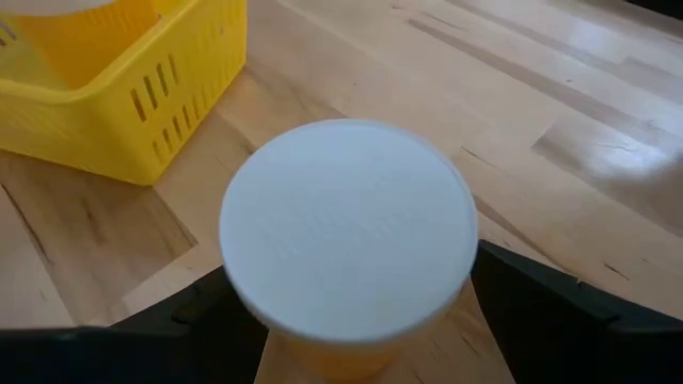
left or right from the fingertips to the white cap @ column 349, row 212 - Left.
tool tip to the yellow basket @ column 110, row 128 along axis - 0.3 inches.
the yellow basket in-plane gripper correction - 3.3 inches left, 1.5 inches up.
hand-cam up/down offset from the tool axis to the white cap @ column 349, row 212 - 1.1 inches up.
